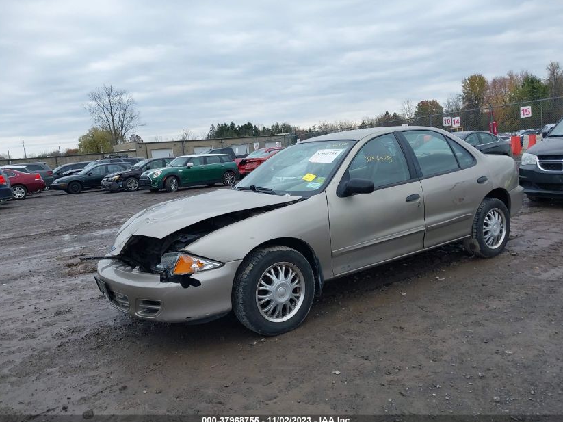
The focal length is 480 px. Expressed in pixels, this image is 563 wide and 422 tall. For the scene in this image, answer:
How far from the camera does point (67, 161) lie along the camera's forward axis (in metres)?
51.2

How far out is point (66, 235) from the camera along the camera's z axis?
1014 centimetres

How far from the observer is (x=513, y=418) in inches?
103

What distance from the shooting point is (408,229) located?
469cm

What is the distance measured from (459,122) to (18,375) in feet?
87.3

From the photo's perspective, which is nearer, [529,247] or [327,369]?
[327,369]

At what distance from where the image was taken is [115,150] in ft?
234

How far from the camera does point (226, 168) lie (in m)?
21.7

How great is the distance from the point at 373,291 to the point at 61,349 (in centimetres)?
293

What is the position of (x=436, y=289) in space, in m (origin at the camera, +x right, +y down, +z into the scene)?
(1.53, 0.78, 4.73)

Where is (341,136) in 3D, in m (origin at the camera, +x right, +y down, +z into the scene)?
(0.63, -0.79, 5.04)

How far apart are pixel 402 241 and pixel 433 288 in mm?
595

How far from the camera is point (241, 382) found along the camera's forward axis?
3208mm

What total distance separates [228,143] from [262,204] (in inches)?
2249

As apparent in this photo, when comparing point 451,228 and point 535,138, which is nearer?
point 451,228

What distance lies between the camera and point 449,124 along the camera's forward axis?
26974 millimetres

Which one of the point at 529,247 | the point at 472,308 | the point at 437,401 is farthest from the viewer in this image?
the point at 529,247

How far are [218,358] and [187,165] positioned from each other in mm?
17754

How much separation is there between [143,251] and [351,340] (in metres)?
1.90

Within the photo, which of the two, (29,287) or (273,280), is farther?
(29,287)

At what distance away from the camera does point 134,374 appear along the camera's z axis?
11.3ft

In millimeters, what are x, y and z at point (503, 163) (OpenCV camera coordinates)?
(2701, -573, 5792)

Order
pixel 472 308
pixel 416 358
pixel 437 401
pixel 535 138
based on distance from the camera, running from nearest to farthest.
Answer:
pixel 437 401 → pixel 416 358 → pixel 472 308 → pixel 535 138
